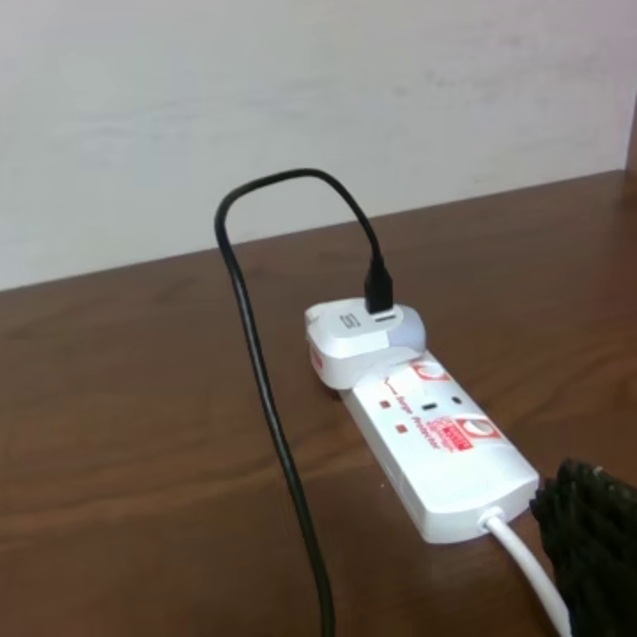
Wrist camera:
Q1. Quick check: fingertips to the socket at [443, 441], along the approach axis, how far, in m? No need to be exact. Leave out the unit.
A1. 0.18

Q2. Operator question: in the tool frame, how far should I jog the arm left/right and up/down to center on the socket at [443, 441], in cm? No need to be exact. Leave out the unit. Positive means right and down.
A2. (+10, +11)

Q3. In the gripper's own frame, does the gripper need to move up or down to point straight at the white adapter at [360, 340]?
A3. down

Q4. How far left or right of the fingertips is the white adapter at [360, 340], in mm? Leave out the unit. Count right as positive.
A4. +68

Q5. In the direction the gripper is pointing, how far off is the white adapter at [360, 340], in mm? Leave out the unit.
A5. 232

